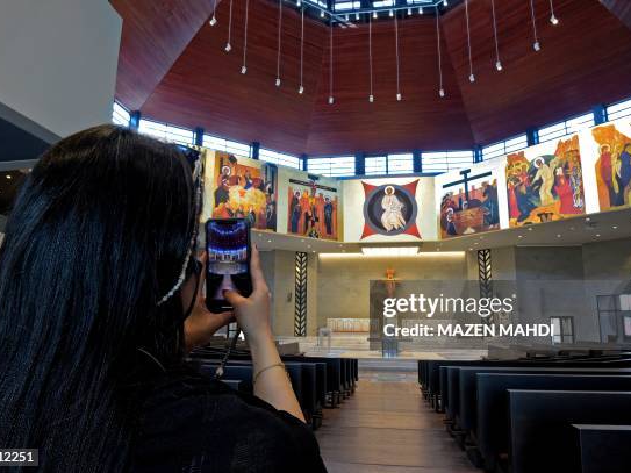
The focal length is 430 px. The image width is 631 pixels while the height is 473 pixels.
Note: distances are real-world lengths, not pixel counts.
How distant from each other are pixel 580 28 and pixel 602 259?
9236 millimetres

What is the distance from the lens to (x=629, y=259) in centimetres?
1650

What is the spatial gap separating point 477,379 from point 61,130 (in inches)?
128

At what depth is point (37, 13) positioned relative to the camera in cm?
286

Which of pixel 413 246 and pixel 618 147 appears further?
pixel 413 246

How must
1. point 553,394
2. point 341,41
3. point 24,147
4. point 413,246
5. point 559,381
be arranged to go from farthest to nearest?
point 413,246 > point 341,41 > point 24,147 > point 559,381 > point 553,394

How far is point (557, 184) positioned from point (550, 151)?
1138 mm

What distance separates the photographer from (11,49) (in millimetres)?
2653

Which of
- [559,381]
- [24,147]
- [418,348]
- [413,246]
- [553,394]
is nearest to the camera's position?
[553,394]

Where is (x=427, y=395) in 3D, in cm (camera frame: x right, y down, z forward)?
(143, 204, 552)

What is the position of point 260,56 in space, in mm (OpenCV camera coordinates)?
(-1909, -6274, 14834)

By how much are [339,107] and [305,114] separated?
55.9 inches

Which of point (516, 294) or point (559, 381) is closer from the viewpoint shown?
point (559, 381)

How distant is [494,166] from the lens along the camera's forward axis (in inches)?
634

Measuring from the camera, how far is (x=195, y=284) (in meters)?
0.77

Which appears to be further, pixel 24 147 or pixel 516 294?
pixel 516 294

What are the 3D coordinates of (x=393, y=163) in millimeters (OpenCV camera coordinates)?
(3529, -3326, 19495)

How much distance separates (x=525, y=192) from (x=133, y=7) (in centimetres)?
1360

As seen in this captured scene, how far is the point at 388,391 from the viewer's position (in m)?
6.32

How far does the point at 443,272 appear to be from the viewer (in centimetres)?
2141

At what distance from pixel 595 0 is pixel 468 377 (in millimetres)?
13668

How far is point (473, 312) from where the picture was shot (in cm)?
1123

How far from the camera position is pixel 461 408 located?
9.65 feet
